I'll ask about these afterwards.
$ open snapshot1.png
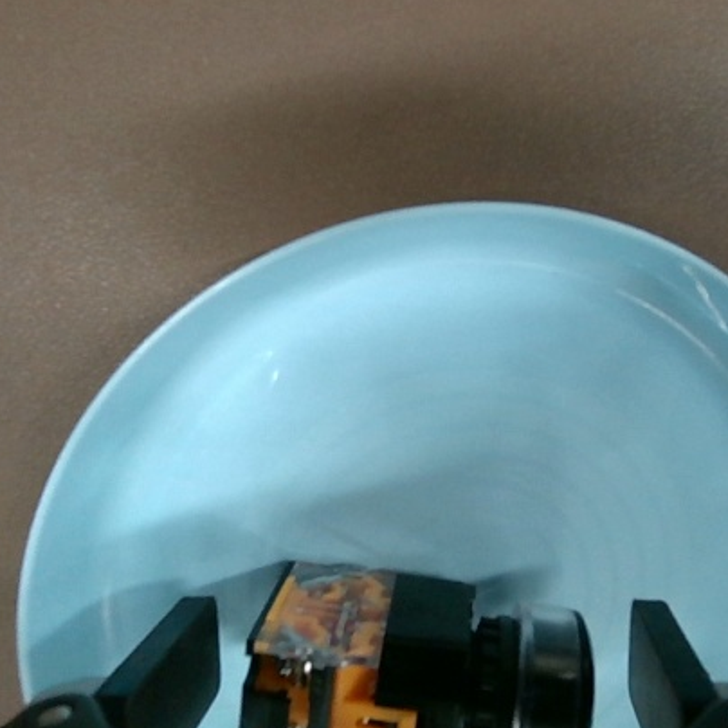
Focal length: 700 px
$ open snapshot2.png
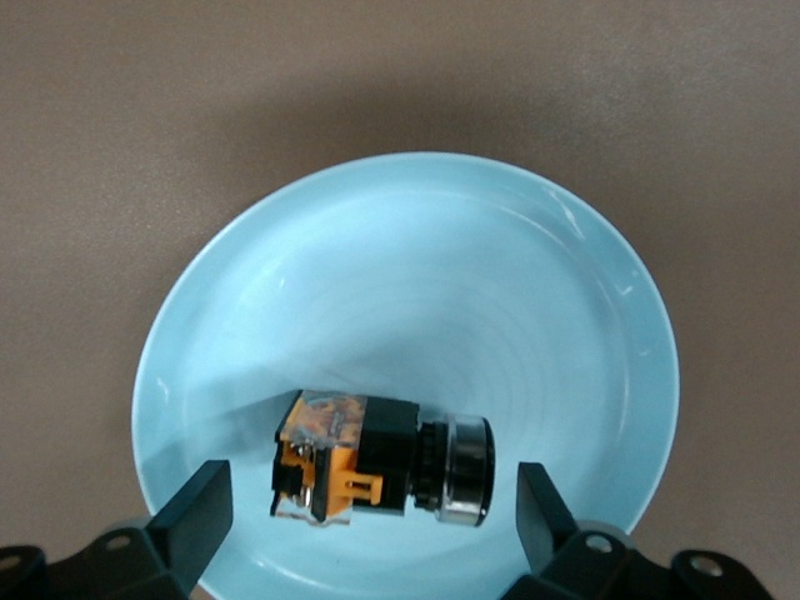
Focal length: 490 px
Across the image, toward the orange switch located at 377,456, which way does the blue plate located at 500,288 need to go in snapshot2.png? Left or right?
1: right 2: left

2

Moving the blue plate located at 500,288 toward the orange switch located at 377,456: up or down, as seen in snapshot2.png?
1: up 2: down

2

